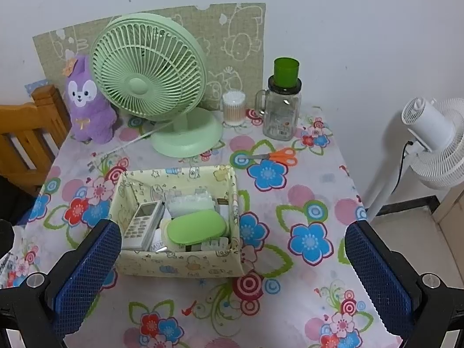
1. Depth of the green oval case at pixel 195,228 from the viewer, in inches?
15.8
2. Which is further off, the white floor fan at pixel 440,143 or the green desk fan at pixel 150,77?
white floor fan
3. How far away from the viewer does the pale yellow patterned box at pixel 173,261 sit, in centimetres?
33.3
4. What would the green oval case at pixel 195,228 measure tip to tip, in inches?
3.6
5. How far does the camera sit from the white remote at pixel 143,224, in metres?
0.408
